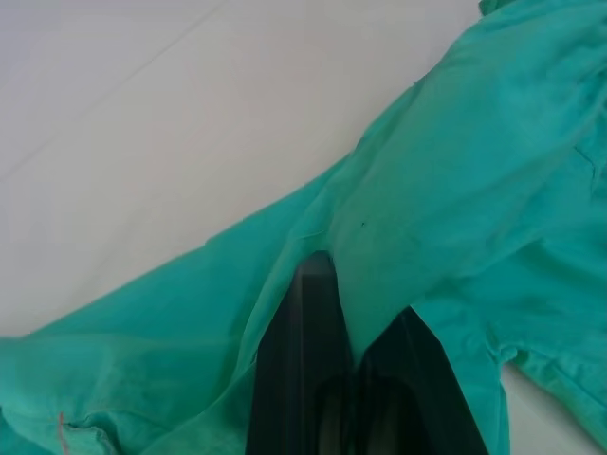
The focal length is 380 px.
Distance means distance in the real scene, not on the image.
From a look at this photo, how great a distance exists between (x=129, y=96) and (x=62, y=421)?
23.1 cm

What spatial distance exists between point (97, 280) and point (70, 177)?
0.079 m

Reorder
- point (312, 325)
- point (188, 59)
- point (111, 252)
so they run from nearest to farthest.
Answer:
point (312, 325), point (111, 252), point (188, 59)

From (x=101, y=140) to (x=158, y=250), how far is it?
0.101 meters

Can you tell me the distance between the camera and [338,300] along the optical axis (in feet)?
0.218

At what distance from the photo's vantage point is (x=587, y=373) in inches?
5.77

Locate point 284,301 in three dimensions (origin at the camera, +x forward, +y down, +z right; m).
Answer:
(0.068, 0.013, -0.003)

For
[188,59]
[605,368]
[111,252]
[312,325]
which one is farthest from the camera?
[188,59]

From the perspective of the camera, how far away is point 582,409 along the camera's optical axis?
14.5cm

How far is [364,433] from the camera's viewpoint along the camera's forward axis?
6.2cm

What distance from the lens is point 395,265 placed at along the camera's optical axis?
0.222 feet

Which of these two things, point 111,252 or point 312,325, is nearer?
point 312,325

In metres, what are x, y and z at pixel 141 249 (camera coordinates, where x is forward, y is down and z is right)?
(0.196, 0.011, -0.085)

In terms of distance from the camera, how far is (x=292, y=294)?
0.067 m

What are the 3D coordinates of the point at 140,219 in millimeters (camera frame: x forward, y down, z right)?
(209, -5, -91)

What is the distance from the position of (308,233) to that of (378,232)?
0.138 feet

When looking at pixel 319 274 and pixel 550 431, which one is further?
pixel 550 431

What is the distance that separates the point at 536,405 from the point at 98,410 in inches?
6.38

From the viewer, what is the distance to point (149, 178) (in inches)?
9.03

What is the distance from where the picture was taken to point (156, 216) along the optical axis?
21.2cm

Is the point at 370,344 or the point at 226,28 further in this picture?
the point at 226,28

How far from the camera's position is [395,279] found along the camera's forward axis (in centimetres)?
6.8

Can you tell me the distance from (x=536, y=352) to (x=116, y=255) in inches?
7.80
